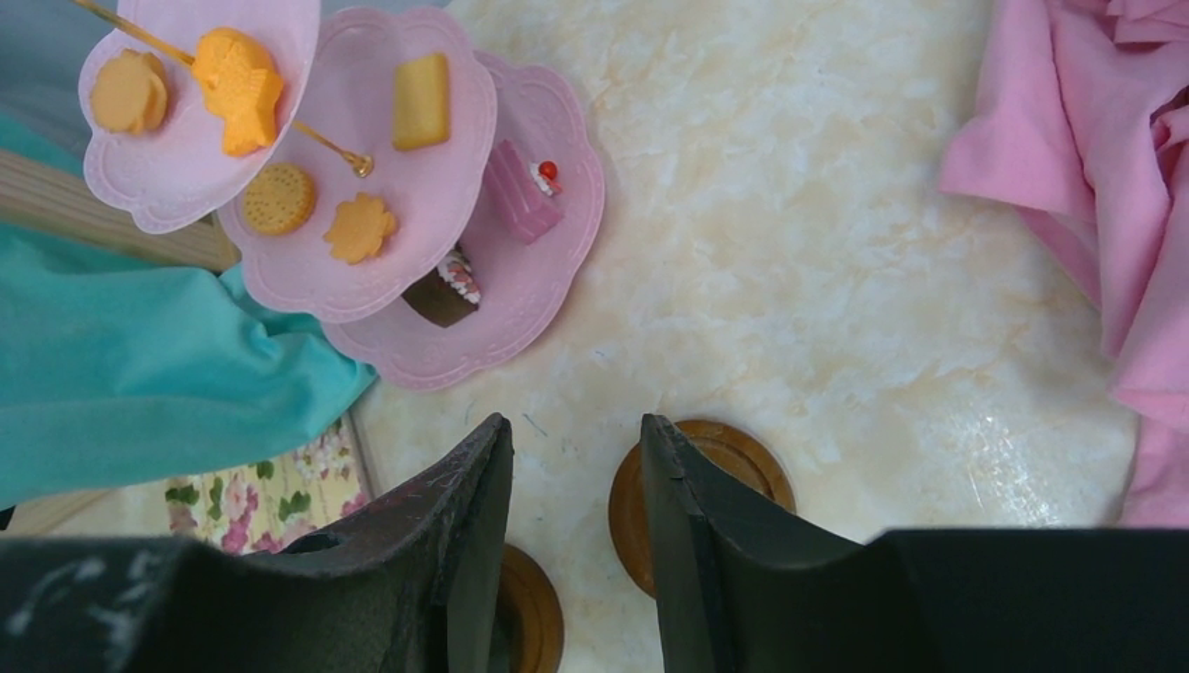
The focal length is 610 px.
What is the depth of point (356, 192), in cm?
37.4
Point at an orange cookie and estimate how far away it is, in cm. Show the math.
Position in the image: (365, 223)
Endpoints: (335, 257), (381, 201)
Span in pixels = √((381 - 335)² + (257 - 201)²) = 72 px
Actual span ≈ 4.2 cm
Distance from the camera = focal length × actual span / span in pixels = 610 × 4.2 / 72 = 35.6 cm
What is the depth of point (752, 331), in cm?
36.5
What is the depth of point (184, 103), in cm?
28.6
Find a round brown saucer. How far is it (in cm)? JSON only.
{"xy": [732, 449], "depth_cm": 34.6}
